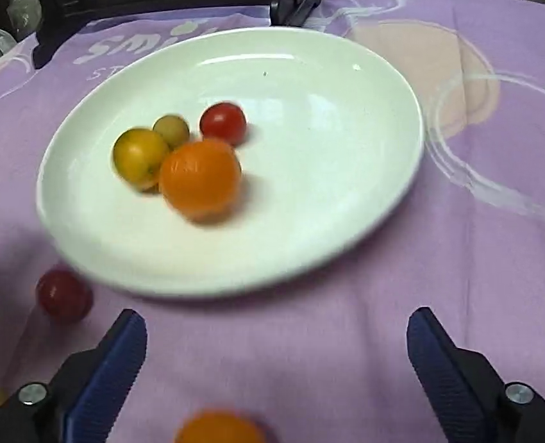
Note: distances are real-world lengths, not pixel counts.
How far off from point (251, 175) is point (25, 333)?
6.84 inches

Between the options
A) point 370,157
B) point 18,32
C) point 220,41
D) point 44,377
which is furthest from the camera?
point 18,32

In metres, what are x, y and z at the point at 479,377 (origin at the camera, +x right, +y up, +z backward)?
(0.048, -0.037, -0.078)

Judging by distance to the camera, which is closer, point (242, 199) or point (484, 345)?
point (484, 345)

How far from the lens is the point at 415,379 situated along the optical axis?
16.0 centimetres

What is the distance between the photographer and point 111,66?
36.2cm

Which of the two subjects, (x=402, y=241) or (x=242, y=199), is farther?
(x=242, y=199)

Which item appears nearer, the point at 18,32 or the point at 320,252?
the point at 320,252

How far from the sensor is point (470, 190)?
21.2 cm

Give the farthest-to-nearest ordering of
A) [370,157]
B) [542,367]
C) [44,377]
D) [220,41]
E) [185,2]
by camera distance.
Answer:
[185,2]
[220,41]
[370,157]
[44,377]
[542,367]

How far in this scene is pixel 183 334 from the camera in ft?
0.624

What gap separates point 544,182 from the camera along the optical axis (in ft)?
0.671

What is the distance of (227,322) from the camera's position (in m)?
0.192

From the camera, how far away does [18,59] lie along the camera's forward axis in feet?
1.466

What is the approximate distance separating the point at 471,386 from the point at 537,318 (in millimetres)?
122

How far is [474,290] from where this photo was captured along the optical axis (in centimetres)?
17.8

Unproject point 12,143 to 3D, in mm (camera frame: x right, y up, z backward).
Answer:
(-254, 74, -320)

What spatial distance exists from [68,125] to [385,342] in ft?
0.864

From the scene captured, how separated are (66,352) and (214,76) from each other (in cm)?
24.0

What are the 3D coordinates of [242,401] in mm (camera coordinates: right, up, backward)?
(-14, -82, -167)

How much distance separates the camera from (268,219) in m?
0.220

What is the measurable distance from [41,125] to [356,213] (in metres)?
0.307

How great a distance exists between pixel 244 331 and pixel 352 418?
6.7cm
